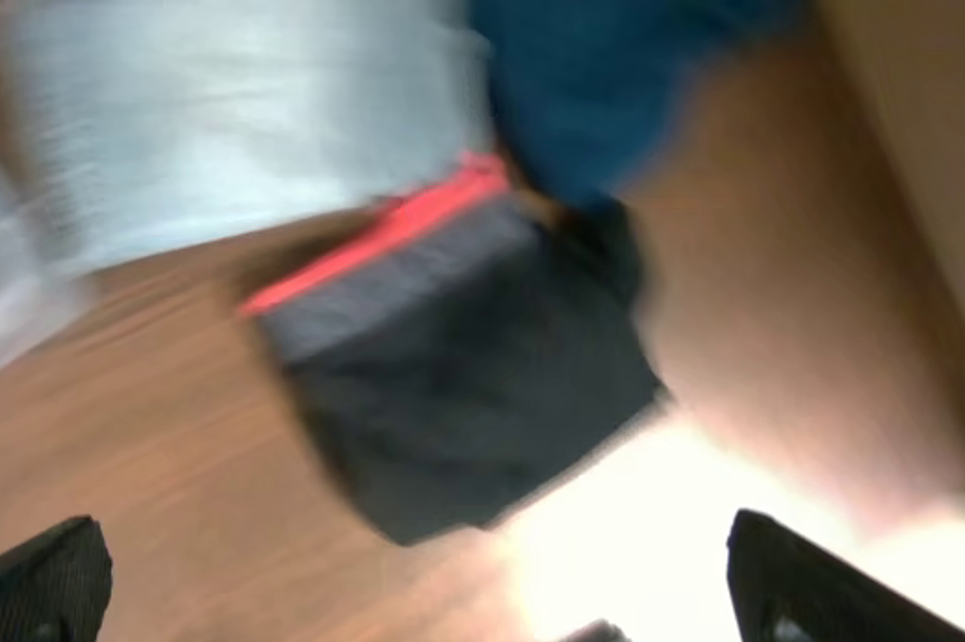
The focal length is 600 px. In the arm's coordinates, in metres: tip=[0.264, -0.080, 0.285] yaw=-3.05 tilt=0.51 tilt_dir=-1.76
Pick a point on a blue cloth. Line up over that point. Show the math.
Blue cloth: pixel (605, 75)
Going straight down, the gripper lands at: (325, 415)
Error right in the image: about 0.179 m
Error up in the image: about 0.224 m
Image right, in the arm's axes = (cos(yaw), sin(yaw)) = (cos(-3.05), sin(-3.05)) = (-0.996, -0.091)
Image up, in the arm's axes = (-sin(yaw), cos(yaw)) = (0.091, -0.996)
Move = error right * image right + error up * image up = 0.179 * (-0.996, -0.091) + 0.224 * (0.091, -0.996) = (-0.158, -0.239) m
Target = tip + move = (0.264, -0.080) + (-0.158, -0.239) = (0.106, -0.319) m
Distance to move = sqrt((-0.158)^2 + (-0.239)^2) = 0.287 m
Lined up to begin with (within 0.02 m)? 0.287 >= 0.02, so no
